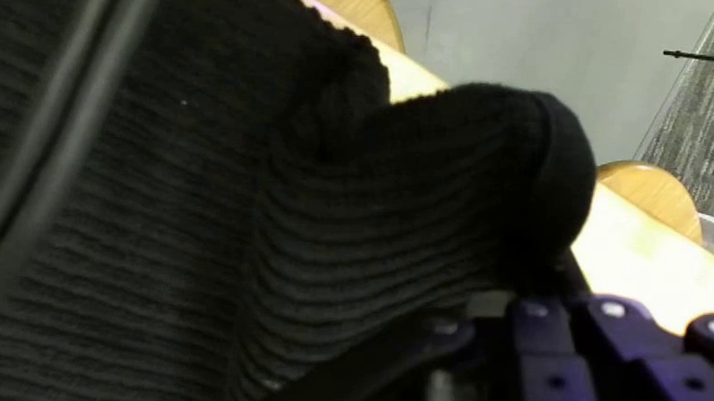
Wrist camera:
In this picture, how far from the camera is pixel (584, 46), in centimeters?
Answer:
About 158.2 centimeters
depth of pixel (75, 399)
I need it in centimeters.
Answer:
About 21.2 centimeters
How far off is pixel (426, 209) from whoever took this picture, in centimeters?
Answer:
About 17.5 centimeters
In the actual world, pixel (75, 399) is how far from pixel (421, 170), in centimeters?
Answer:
About 13.0 centimeters
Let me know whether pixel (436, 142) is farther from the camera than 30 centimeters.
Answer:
No
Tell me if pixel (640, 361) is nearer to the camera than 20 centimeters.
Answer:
Yes
